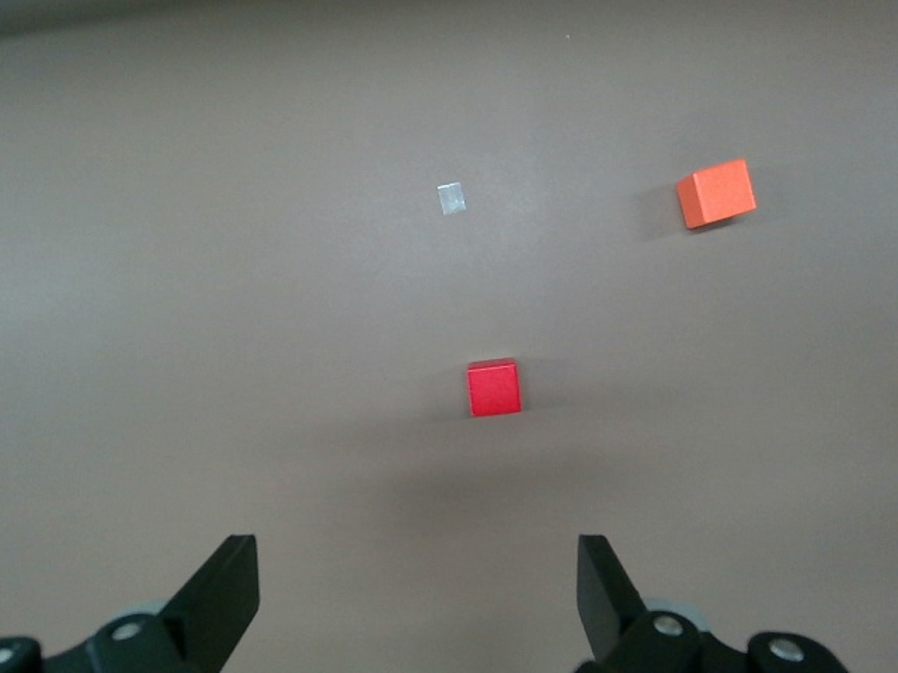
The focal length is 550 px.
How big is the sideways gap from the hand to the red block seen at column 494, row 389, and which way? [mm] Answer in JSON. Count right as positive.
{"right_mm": 50}
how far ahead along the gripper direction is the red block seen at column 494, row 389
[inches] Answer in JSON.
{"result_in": 14.6}
